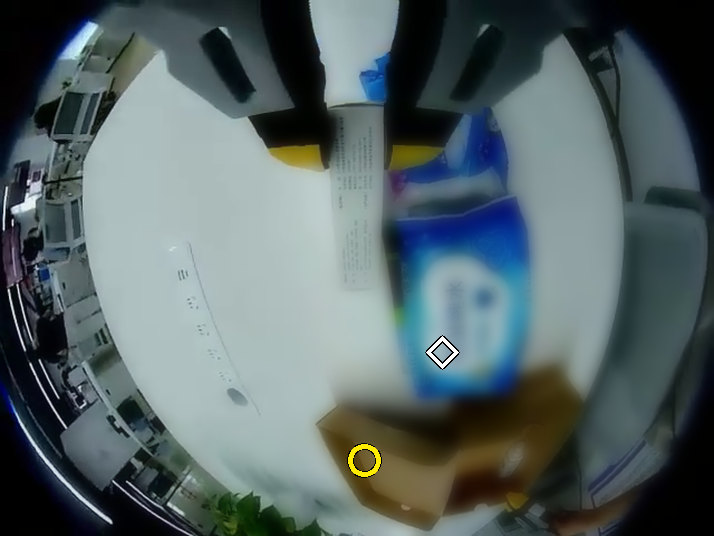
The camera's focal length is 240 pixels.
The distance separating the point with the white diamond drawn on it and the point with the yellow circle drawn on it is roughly 24.9 cm.
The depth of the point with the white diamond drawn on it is 18.6 cm.
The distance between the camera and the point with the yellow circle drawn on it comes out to 27.8 cm.
